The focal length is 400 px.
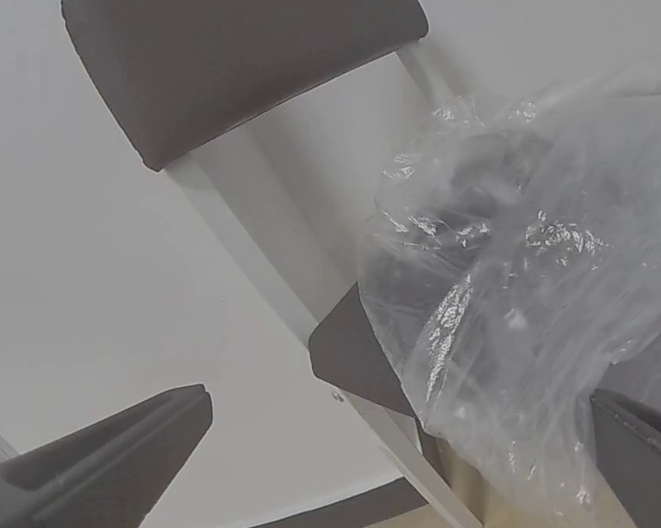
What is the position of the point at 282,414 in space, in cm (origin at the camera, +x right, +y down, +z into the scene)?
(-6.2, 19.1, 50.6)

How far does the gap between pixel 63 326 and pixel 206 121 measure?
354 mm

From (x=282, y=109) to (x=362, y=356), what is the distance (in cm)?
47.2

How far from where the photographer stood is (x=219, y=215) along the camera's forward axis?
307 millimetres

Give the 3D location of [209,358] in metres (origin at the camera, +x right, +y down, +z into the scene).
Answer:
(-0.142, 0.113, 0.471)

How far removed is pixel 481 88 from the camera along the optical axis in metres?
0.590

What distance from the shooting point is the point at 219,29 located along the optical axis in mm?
285

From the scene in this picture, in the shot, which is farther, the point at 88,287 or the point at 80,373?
the point at 80,373

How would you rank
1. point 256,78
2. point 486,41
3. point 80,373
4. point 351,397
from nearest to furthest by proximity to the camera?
1. point 256,78
2. point 351,397
3. point 80,373
4. point 486,41

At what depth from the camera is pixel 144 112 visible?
0.260m

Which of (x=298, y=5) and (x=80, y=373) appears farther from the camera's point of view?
(x=80, y=373)

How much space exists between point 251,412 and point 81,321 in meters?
0.235

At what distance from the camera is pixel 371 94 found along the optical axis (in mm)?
600

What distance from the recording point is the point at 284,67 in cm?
31.6

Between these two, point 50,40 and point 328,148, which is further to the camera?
point 328,148

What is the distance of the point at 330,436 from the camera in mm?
521

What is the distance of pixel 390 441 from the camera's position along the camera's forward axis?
0.393 m

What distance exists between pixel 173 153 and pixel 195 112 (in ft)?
0.112

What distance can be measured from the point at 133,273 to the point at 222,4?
291 mm

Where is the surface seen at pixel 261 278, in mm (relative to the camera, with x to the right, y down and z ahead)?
(-55, 12, 319)

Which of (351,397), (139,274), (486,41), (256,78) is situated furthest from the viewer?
(486,41)

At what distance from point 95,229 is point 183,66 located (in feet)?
0.749

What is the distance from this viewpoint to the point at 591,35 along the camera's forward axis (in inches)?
21.26
